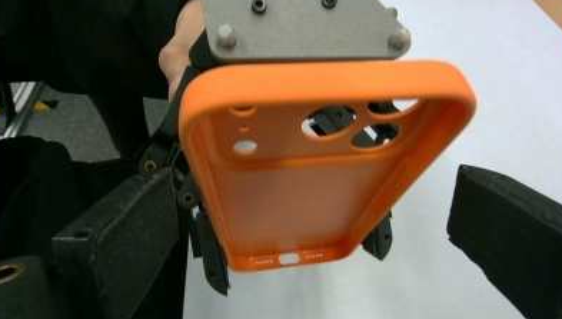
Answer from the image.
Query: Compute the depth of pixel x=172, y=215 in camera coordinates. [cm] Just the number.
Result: 9.1
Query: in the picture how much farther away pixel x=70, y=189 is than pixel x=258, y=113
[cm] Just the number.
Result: 21.7
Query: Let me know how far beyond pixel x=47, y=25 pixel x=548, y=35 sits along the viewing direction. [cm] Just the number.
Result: 16.4
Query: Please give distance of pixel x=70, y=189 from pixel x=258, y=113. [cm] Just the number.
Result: 29.4
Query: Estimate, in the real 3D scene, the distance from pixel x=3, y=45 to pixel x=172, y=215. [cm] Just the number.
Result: 27.5
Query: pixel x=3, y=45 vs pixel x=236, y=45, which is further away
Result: pixel x=3, y=45
